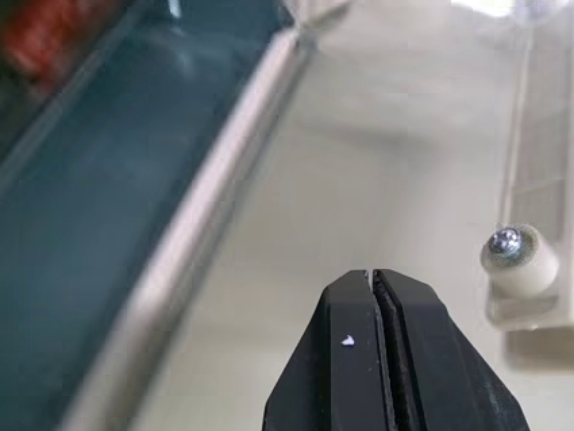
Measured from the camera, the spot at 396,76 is 29.7 cm away.
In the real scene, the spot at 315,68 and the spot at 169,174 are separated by 10.6 cm, point to point.
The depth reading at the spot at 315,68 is 29.9 cm.
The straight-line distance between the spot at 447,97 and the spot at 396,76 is 3.1 cm.
